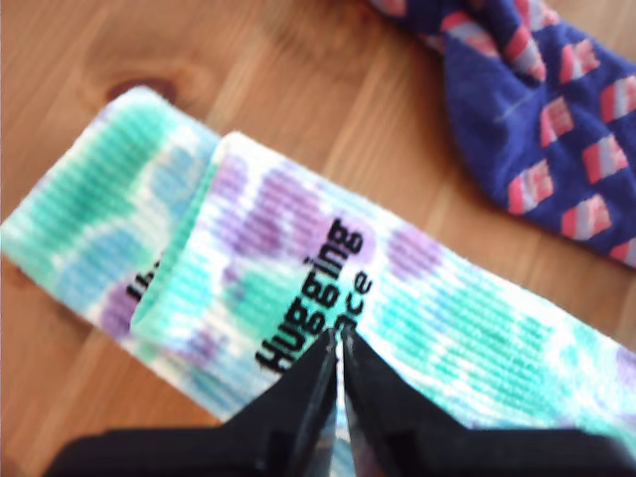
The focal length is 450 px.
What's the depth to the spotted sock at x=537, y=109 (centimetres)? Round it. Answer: Estimated at 17 cm.
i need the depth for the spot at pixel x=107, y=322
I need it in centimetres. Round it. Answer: Roughly 15 cm.
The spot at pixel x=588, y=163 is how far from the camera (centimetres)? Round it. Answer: It's 18 cm away.
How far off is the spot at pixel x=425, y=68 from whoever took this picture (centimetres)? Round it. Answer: 18 cm.
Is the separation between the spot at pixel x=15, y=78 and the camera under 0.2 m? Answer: yes
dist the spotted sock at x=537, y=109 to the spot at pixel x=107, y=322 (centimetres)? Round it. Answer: 17 cm or so.
